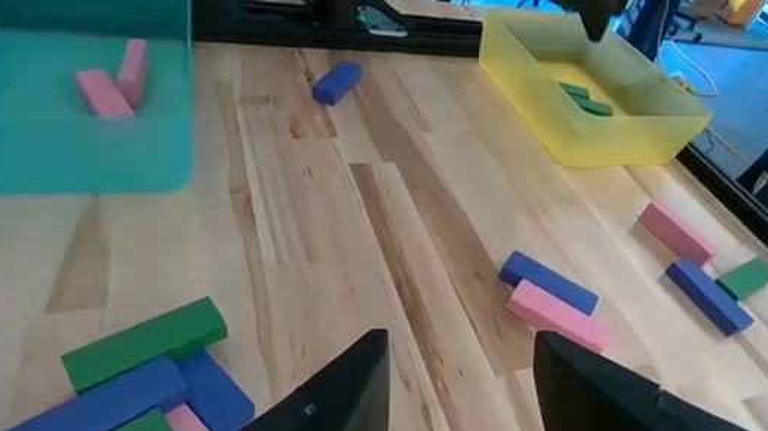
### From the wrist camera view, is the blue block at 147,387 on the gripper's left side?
Yep.

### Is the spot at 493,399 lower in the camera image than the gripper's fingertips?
Yep.

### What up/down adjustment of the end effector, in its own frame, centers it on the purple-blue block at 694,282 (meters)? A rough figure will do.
Down 0.10 meters.

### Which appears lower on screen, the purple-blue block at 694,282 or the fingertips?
The fingertips.

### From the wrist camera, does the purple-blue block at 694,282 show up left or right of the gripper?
Right.

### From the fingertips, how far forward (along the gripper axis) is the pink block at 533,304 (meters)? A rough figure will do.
Approx. 0.22 meters.

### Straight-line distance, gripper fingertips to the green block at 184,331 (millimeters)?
Approx. 209 millimeters.

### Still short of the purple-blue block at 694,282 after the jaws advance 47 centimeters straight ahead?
Nope.

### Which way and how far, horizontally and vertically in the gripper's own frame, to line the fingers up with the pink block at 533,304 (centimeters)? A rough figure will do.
Right 6 centimeters, down 9 centimeters.

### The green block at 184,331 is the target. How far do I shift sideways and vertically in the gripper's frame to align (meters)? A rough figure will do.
Left 0.14 meters, down 0.07 meters.

